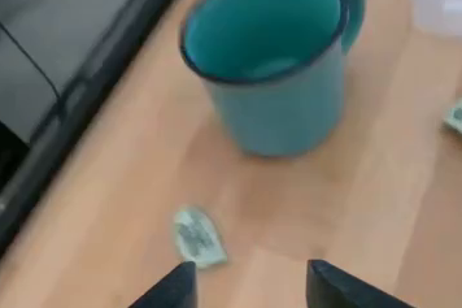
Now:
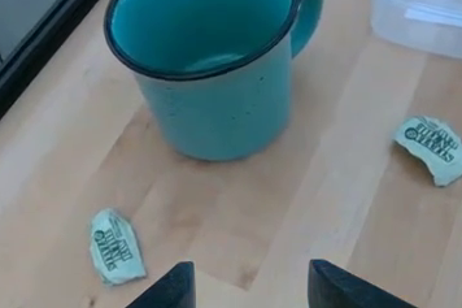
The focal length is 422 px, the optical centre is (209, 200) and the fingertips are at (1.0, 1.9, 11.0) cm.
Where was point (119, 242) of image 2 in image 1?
[201, 233]
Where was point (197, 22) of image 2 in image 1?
[254, 35]
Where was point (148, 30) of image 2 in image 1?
[214, 44]
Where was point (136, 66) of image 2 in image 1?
[207, 76]
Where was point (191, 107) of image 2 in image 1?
[255, 110]
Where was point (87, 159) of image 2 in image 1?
[165, 164]
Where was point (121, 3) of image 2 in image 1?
[191, 26]
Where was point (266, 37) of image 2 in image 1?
[320, 41]
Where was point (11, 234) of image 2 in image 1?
[104, 234]
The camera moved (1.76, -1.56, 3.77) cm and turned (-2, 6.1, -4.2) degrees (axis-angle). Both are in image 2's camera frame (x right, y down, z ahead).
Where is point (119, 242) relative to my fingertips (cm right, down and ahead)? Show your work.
In image 1: (201, 233)
Lens distortion: small
Without the rotation = (201, 233) rotated by (2, -6.1, 4.2) degrees = (154, 216)
Parallax in x = 154 - 119 = 35 px
Pixels from centre = 154 - 209 = -55 px
Depth = (focal length * move right - pixels from centre * move ahead) / parallax = (422 * 1.76 - (-55) * 3.77) / 35 = (742.72 - (-207.35)) / 35 = 950.07 / 35 = 27.1 cm
Right of the camera = (x - centre x) * depth / focal length = (119 - 209) * 27.1 / 422 = -5.8 cm
Down from the camera = (y - centre y) * depth / focal length = (242 - 200) * 27.1 / 422 = 2.7 cm
From the fingertips = (right, down, depth) - fingertips = (-5.8, 2.7, 27.1) - (1.0, 1.9, 11.0) = (-6.8, 0.8, 16.1) cm
Would the fingertips close on that exact spot? no
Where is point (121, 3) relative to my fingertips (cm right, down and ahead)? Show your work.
In image 1: (191, 26)
Lens distortion: small
Without the rotation = (191, 26) rotated by (2, -6.1, 4.2) degrees = (159, 4)
Parallax in x = 159 - 121 = 38 px
Pixels from centre = 159 - 209 = -50 px
Depth = (focal length * move right - pixels from centre * move ahead) / parallax = (422 * 1.76 - (-50) * 3.77) / 38 = (742.72 - (-188.5)) / 38 = 931.22 / 38 = 24.5 cm
Right of the camera ~ -5.2 cm
Down from the camera ~ -11.6 cm
From the fingertips = (right, down, depth) - fingertips = (-5.2, -11.6, 24.5) - (1.0, 1.9, 11.0) = (-6.2, -13.5, 13.5) cm
Would the fingertips close on that exact spot? no
